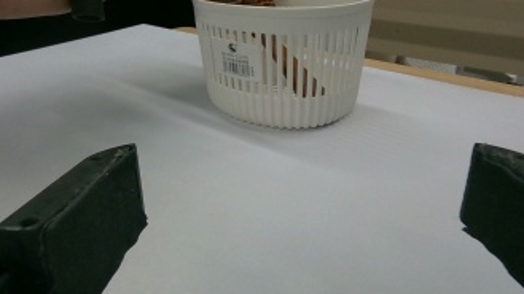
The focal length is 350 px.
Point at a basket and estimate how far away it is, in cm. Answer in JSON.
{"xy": [282, 51], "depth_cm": 26.2}
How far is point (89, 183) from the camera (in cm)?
7.2
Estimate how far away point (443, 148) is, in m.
0.28
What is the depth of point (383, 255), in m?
0.18
